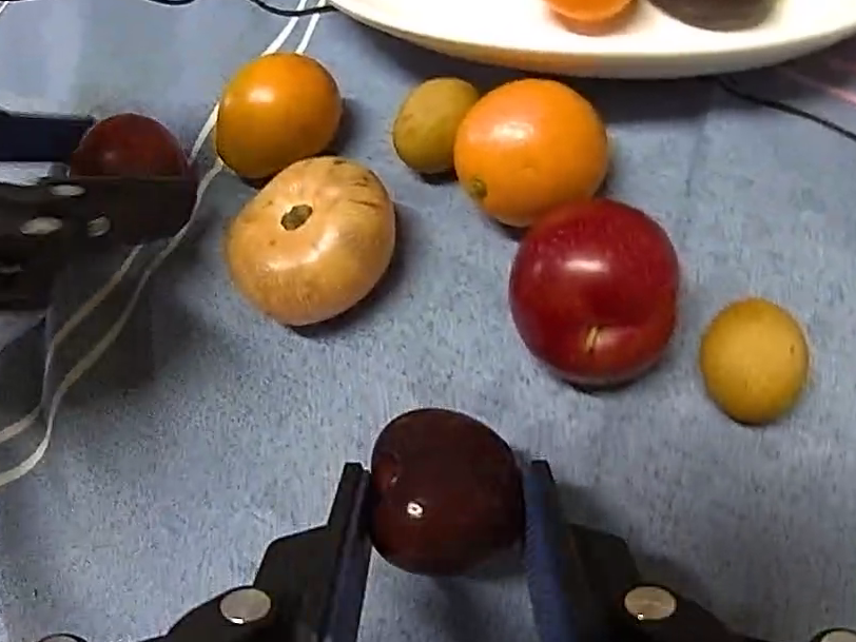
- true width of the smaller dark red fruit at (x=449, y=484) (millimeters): 26
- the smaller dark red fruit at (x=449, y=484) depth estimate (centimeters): 10.9
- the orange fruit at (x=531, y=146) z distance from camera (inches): 5.9
